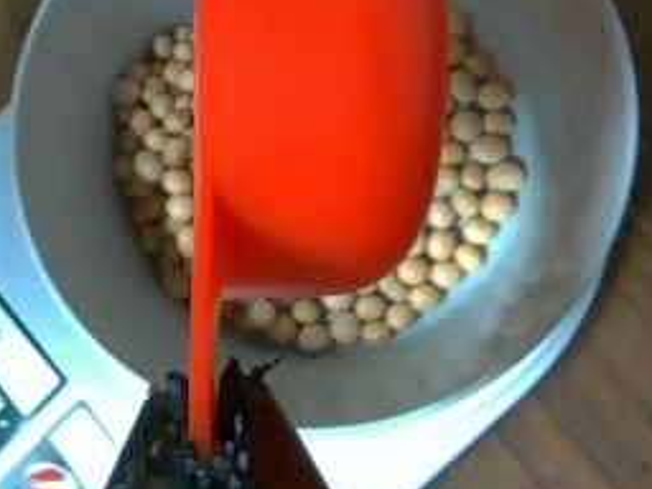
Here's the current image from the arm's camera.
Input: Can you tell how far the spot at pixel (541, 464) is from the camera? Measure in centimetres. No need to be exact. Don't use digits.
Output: twenty-three centimetres
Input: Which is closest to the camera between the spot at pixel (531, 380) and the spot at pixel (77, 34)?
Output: the spot at pixel (77, 34)
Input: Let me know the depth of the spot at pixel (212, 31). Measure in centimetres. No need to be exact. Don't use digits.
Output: nine centimetres
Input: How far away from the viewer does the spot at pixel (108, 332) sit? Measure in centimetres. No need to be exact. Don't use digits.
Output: sixteen centimetres
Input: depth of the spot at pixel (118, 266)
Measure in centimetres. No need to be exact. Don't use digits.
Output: eighteen centimetres
